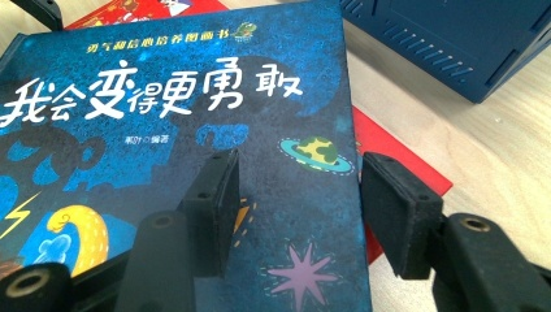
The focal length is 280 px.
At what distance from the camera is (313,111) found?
10.8 centimetres

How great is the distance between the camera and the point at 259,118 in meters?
0.112

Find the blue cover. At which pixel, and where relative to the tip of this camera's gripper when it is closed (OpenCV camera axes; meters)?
[163, 130], offset (-0.057, -0.017, 0.009)

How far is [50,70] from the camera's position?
170 mm

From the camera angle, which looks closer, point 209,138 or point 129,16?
point 209,138

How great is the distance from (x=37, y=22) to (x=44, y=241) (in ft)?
0.890

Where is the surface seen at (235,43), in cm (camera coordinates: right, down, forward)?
(-2.1, -5.9, 14.9)

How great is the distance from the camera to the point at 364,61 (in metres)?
0.191

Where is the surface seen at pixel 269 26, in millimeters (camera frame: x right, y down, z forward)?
(-3, -69, 151)

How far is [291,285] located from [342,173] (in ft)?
0.124

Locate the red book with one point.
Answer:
(389, 150)

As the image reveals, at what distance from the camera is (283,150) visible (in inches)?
3.98

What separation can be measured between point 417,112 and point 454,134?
23 mm

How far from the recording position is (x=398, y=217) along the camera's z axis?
0.071m

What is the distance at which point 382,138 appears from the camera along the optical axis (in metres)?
0.128

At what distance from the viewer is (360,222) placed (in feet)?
0.277

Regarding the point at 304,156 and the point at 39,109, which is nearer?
the point at 304,156

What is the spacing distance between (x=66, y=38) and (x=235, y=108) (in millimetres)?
147
